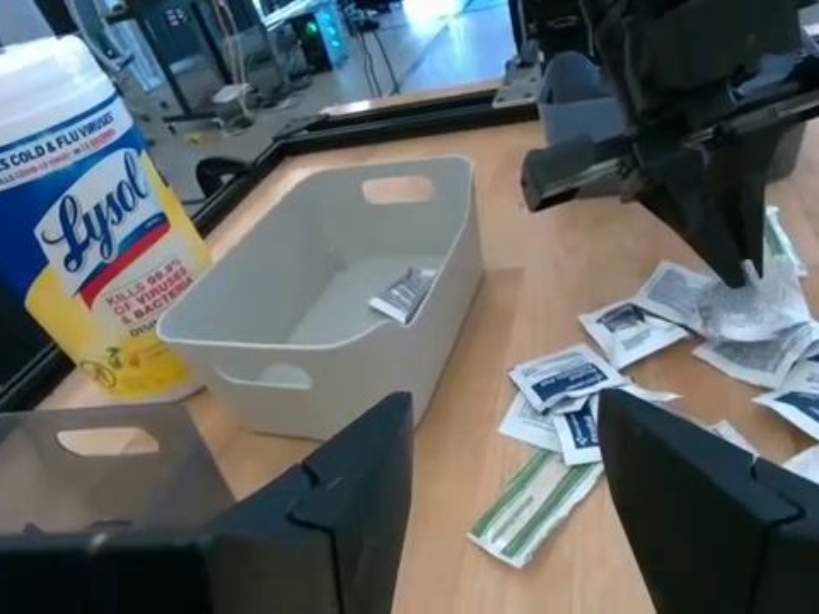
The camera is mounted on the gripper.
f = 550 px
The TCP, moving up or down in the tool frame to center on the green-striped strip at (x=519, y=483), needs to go 11 cm down.
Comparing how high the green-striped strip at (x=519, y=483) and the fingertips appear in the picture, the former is lower.
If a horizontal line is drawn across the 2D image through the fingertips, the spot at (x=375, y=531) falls below it.
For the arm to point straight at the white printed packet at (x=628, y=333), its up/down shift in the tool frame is 6 cm down.
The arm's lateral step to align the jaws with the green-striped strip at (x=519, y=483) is 2 cm to the right.
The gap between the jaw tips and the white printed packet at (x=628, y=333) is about 22 cm.
